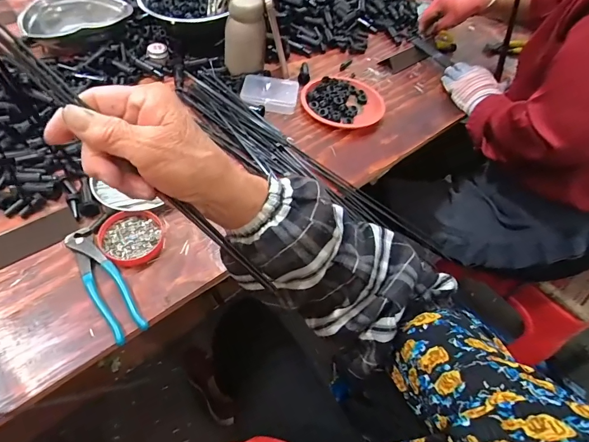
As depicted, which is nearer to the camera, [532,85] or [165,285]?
[165,285]

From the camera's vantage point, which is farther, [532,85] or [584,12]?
[532,85]

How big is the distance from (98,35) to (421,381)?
2.777 feet

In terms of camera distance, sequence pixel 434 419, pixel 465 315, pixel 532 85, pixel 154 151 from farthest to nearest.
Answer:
pixel 532 85 > pixel 465 315 > pixel 434 419 > pixel 154 151

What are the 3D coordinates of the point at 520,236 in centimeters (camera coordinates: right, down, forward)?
(43.1, 2.9, 73.7)

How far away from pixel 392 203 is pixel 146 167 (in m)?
0.789

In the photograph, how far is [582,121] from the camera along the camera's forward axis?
2.002 ft

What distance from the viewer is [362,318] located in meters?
0.307

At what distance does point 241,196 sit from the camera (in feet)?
0.860

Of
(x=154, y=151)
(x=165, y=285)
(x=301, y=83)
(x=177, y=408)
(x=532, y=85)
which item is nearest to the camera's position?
(x=154, y=151)

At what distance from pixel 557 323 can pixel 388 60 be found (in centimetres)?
70.1

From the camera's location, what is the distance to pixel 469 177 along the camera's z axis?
90.0 centimetres

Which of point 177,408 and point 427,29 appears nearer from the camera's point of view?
point 427,29

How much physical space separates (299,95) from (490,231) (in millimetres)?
474

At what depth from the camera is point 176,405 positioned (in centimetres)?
107.3

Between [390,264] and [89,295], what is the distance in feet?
1.125

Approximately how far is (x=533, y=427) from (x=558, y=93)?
0.601 meters

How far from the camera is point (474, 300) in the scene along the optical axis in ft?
4.539

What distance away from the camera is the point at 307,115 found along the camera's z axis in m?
0.686

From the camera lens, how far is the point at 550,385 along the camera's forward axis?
236mm

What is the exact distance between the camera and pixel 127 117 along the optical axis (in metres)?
0.236

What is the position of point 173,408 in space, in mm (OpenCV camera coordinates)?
(-368, 566, 1066)

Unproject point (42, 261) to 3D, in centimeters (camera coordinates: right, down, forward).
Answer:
(-32.3, 5.1, 43.9)
